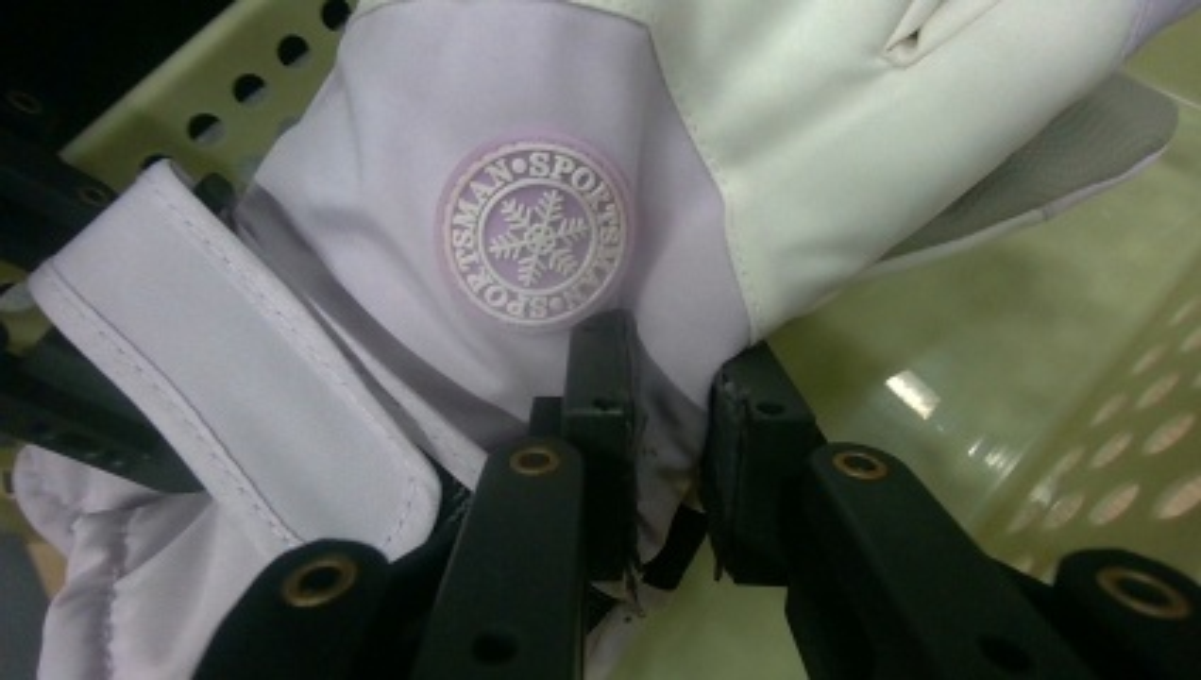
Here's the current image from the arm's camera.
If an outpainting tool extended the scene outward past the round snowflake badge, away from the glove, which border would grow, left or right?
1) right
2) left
2) left
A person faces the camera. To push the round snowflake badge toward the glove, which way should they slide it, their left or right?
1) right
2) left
2) left
